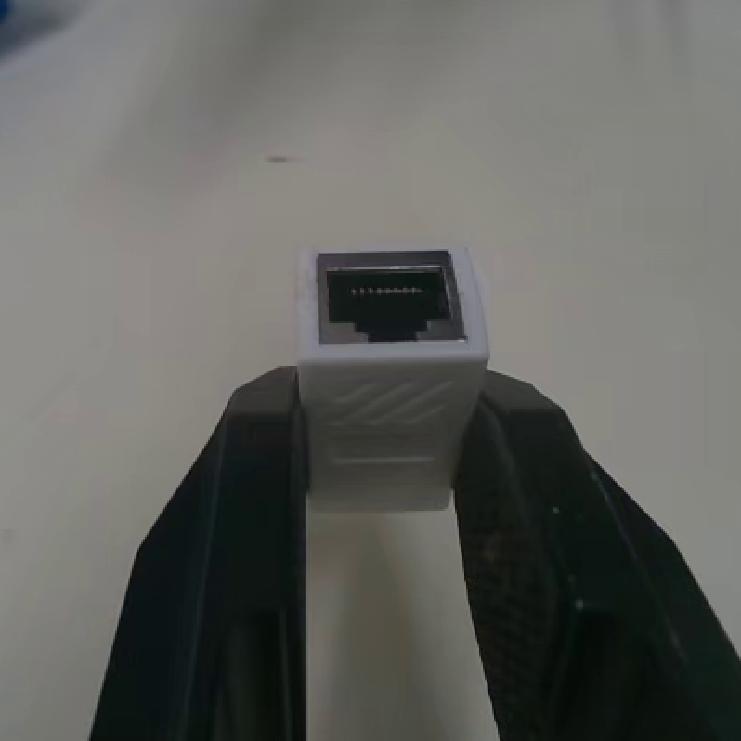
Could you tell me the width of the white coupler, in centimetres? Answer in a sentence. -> For the white coupler, the width is 2.0 cm.
